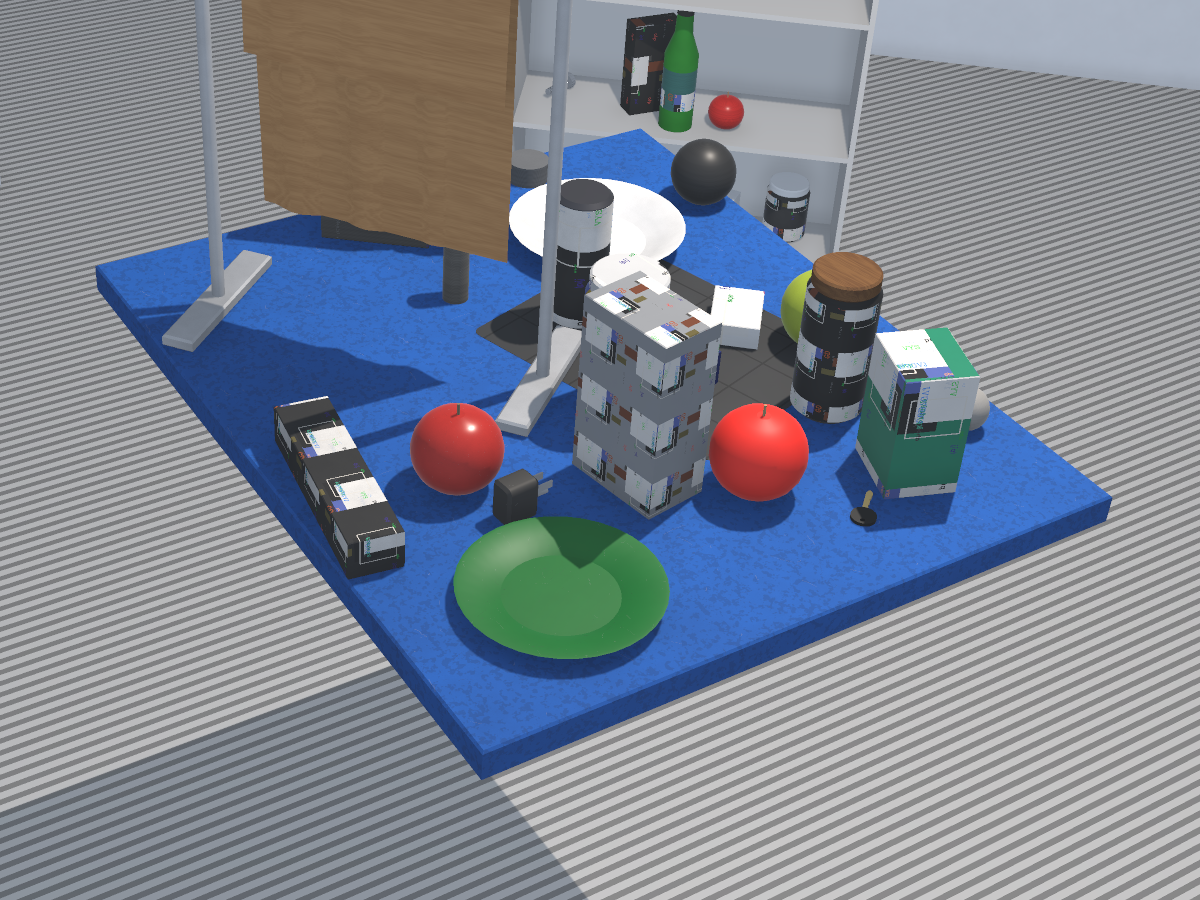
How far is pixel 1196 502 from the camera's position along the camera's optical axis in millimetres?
3244

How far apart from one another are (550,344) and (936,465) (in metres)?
0.349

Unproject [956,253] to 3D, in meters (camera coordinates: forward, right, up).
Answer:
(3.813, 0.674, 0.371)

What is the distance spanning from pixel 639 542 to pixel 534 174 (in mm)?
584

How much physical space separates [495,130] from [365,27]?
0.441 ft

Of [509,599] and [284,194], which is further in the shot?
[284,194]

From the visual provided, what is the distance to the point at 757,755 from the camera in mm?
2729

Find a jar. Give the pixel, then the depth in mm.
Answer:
[837,337], 1709 mm

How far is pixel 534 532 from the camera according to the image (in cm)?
160.7

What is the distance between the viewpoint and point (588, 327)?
1610 millimetres

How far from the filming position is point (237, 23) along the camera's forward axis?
4.387 meters

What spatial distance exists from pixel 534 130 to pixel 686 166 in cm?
182.0

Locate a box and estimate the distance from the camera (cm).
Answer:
(645, 392), 158.6 cm

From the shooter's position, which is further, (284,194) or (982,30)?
(982,30)

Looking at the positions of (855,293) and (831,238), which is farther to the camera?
(831,238)

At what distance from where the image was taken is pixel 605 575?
5.193ft

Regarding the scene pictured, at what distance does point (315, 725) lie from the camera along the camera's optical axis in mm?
2719

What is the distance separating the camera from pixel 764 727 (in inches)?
109.14

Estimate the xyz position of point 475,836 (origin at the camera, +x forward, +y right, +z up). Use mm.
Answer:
(2581, -159, -494)
